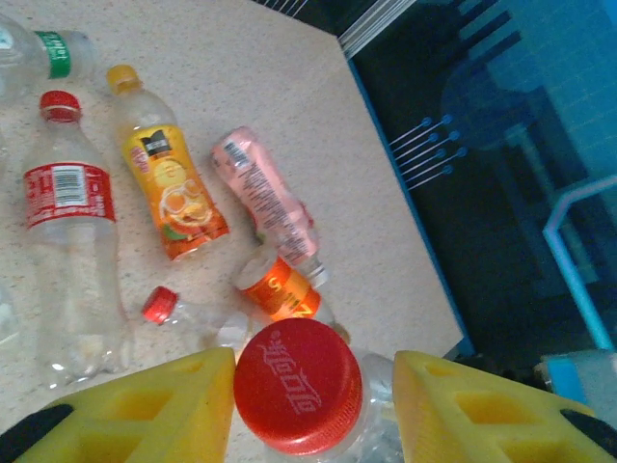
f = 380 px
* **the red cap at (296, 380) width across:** 3 cm.
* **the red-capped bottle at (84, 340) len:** 24 cm.
